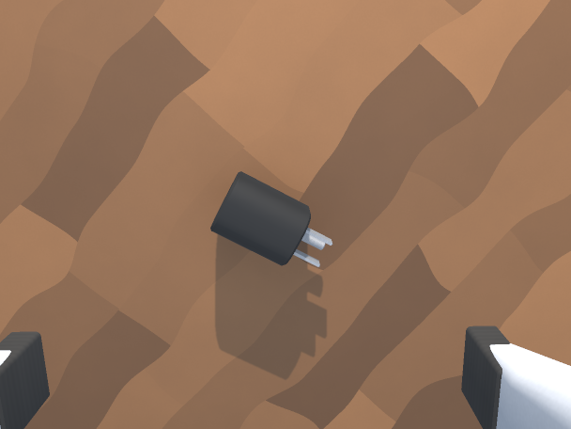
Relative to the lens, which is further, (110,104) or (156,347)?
(156,347)

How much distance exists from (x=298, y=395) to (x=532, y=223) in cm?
16.4

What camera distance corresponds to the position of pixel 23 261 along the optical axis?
0.276 metres

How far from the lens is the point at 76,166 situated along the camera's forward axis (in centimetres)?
26.3

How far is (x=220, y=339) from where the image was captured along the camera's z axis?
0.950 ft

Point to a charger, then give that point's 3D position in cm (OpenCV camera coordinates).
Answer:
(266, 221), at (-0.9, 0.3, 23.7)

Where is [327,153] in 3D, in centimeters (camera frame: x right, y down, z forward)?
(2.2, -3.1, 26.3)

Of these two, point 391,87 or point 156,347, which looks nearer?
point 391,87

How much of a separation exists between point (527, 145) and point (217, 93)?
16.1 centimetres

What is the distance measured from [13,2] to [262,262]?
0.176 meters

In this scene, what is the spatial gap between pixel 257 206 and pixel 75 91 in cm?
10.9

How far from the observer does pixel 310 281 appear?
281mm

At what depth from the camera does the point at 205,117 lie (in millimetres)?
257

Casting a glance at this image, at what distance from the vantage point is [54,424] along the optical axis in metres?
0.302

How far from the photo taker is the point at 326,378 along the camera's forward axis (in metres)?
0.297

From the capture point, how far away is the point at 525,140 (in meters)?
0.263

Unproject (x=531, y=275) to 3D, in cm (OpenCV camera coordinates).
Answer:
(13.7, 3.4, 28.2)

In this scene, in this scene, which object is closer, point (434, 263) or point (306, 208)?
point (306, 208)
